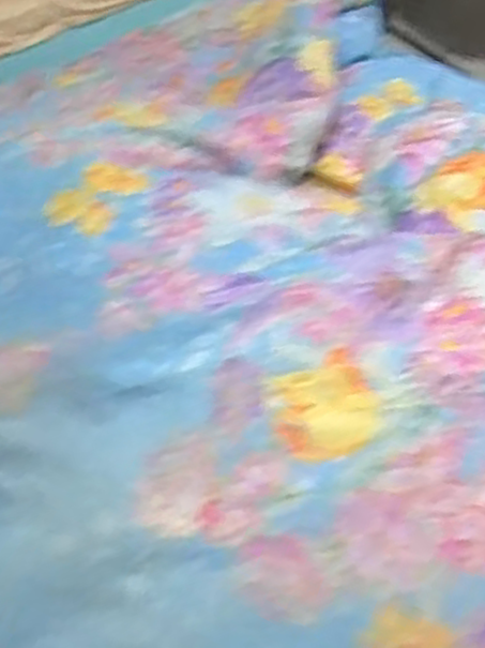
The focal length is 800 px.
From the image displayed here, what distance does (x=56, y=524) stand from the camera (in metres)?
0.775

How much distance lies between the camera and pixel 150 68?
4.892 feet

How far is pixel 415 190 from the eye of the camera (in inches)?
41.36

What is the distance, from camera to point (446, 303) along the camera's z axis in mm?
886

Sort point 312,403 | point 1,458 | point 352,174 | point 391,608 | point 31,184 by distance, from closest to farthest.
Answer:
point 391,608
point 312,403
point 1,458
point 31,184
point 352,174

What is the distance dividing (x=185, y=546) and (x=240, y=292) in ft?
0.847

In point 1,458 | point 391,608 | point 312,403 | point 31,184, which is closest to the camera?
point 391,608

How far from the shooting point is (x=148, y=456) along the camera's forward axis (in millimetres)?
761

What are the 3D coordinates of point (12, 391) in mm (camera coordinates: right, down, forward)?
(-235, 68, 836)

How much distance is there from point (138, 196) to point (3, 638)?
1.523 ft

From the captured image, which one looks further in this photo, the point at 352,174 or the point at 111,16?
the point at 111,16

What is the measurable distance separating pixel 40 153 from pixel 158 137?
0.529 feet

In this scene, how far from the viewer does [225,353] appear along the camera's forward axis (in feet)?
2.583

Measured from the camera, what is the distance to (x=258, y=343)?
2.593ft

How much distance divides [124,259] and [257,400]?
219 mm

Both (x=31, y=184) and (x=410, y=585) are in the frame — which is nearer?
(x=410, y=585)

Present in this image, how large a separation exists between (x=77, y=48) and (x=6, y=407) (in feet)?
3.106

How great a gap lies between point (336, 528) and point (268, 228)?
1.146 ft

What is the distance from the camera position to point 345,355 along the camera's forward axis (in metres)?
0.786

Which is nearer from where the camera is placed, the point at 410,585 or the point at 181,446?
the point at 410,585

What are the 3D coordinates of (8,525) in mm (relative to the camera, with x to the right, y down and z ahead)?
(-226, 193, 802)

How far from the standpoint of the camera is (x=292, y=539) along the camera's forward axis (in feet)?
2.287

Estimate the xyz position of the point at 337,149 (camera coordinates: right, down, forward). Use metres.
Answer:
(0.149, -0.274, 1.225)
